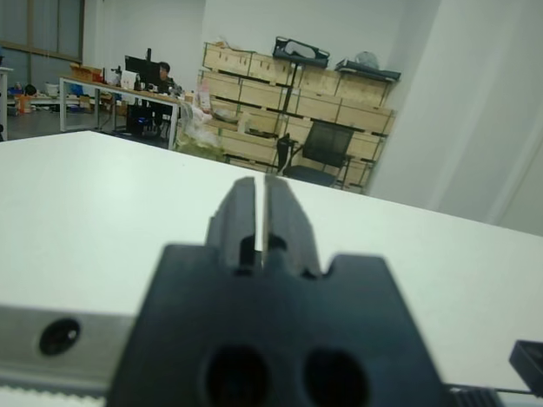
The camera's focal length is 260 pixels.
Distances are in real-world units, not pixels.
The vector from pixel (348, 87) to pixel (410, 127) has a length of 77.4 centimetres.
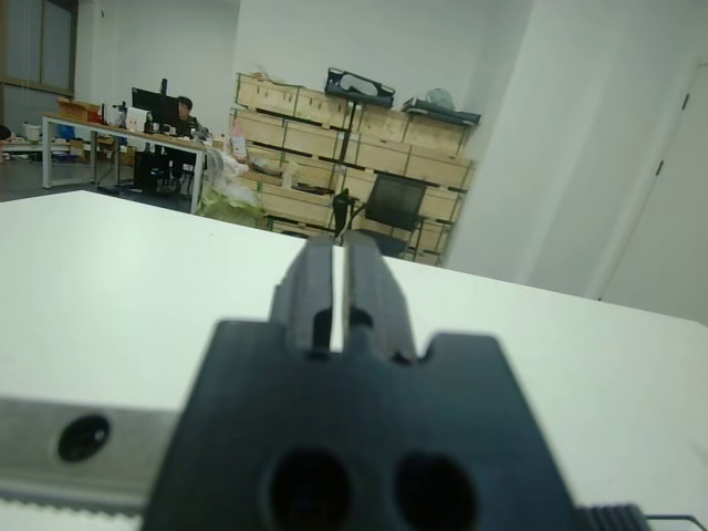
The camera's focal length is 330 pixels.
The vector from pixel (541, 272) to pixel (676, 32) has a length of 169.9 centimetres.
